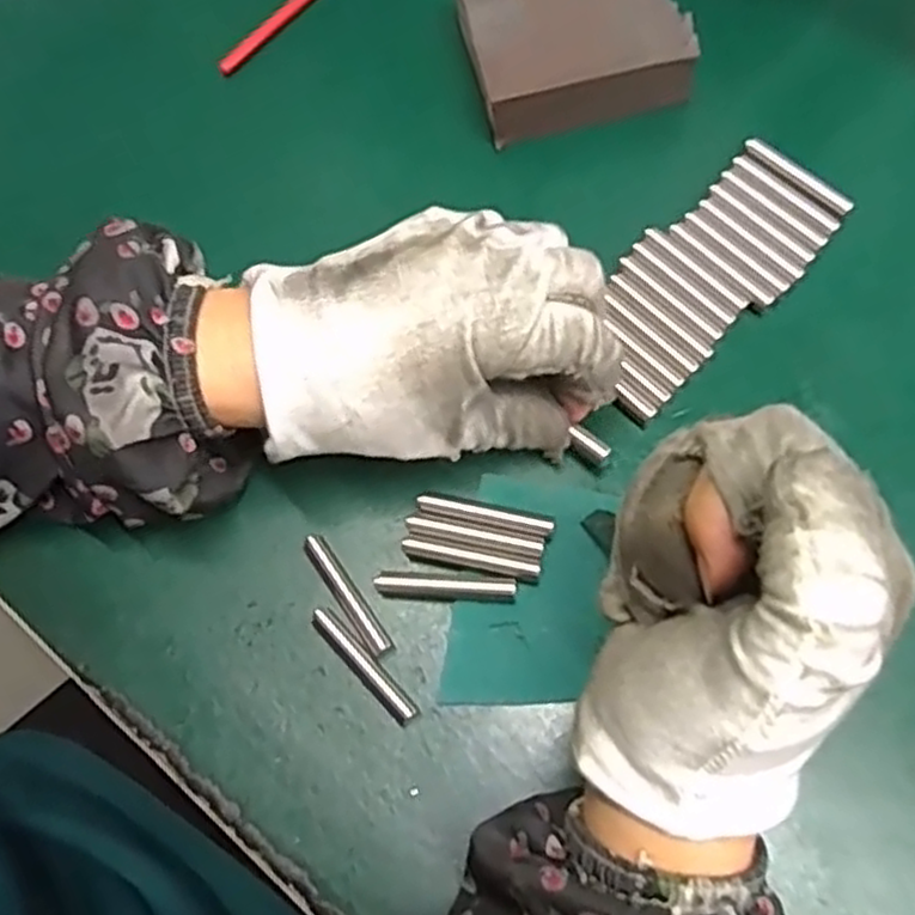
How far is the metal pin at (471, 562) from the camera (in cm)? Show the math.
Opposite edges: (401, 546), (540, 574)
Physical size ≈ 4.8 cm
Size in the image = √((540 − 401)² + (574 − 546)²) = 142 px
Focal length ≈ 860 px
Depth = focal length × physical size / size in the image = 860 × 4.8 / 142 = 29.1 cm
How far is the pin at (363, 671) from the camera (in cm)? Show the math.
Opposite edges: (315, 609), (412, 720)
Physical size ≈ 4.9 cm
Size in the image = √((412 − 315)² + (720 − 609)²) = 147 px
Depth = focal length × physical size / size in the image = 860 × 4.9 / 147 = 28.7 cm
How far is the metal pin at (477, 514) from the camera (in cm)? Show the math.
Opposite edges: (416, 502), (554, 530)
Physical size ≈ 4.8 cm
Size in the image = √((554 − 416)² + (530 − 502)²) = 141 px
Depth = focal length × physical size / size in the image = 860 × 4.8 / 141 = 29.3 cm
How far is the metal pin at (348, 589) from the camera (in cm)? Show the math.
Opposite edges: (307, 535), (385, 656)
Physical size ≈ 4.9 cm
Size in the image = √((385 − 307)² + (656 − 535)²) = 144 px
Depth = focal length × physical size / size in the image = 860 × 4.9 / 144 = 29.3 cm
